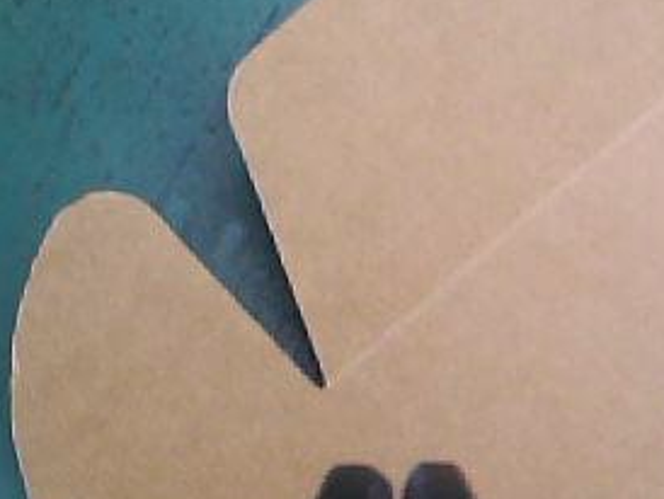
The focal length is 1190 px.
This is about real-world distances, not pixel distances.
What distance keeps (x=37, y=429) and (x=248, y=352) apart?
0.070 m

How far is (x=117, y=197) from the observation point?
40.4cm

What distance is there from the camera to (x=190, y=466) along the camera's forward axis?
0.377 metres

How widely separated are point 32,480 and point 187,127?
127mm

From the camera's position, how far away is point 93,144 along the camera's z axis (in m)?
0.412

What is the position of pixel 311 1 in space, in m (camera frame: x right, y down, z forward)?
(-0.007, -0.087, 0.421)

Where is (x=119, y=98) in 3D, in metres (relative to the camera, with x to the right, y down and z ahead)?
(-0.073, -0.052, 0.417)

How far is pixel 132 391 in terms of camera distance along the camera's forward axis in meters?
0.385

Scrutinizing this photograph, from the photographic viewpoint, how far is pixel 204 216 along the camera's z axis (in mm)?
404

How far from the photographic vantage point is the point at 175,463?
37.8 cm

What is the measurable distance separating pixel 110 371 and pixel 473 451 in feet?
0.400

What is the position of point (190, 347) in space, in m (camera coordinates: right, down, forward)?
(-0.046, 0.032, 0.388)

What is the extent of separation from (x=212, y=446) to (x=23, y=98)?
13.9cm

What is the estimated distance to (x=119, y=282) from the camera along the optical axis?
1.297ft

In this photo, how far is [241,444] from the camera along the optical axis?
37.7 cm

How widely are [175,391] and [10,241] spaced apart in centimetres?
7.6

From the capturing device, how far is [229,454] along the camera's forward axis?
37.7 centimetres
